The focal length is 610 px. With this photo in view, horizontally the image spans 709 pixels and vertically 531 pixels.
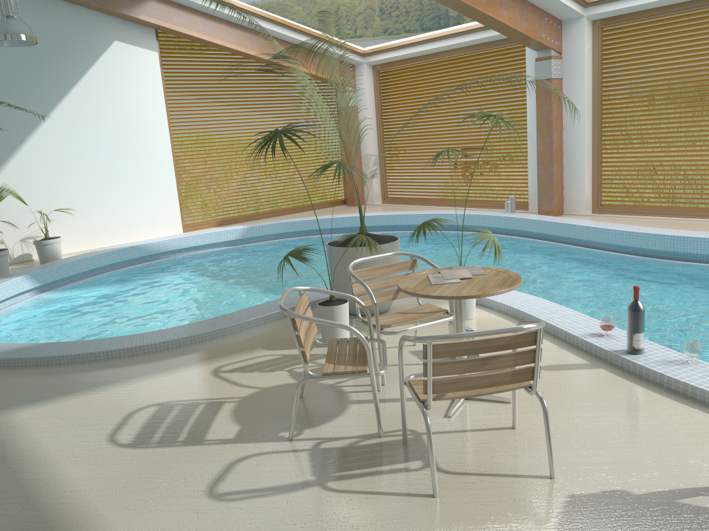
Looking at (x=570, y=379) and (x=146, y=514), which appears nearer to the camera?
(x=146, y=514)

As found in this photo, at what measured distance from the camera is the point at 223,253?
10.7 metres

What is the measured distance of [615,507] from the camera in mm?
2511

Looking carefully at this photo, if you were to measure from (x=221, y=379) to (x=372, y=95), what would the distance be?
10.3m

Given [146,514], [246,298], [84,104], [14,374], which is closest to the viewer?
[146,514]

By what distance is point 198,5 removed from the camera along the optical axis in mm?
10689

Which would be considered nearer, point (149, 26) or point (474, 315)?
point (474, 315)

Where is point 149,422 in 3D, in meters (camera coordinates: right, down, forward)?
(-1.22, 0.93, 3.64)

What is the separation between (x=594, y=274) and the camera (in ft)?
23.8

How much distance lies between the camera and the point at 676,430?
3078mm

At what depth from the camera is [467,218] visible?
421 inches

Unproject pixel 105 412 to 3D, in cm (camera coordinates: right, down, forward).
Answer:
(-156, 92, 384)

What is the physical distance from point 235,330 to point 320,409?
5.97ft

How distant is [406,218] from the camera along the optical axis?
11333 mm

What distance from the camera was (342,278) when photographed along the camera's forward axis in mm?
5314

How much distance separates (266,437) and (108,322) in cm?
419

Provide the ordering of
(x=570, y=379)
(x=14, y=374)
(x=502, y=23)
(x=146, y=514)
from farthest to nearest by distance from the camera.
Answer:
1. (x=502, y=23)
2. (x=14, y=374)
3. (x=570, y=379)
4. (x=146, y=514)

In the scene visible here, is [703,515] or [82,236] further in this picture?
[82,236]

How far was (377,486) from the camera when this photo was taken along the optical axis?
2.80 meters

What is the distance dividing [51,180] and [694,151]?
9.93 meters

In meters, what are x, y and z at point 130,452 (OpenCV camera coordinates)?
(-1.20, 1.01, 3.30)

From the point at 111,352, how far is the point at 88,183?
6418 mm

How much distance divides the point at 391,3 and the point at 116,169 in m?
10.7
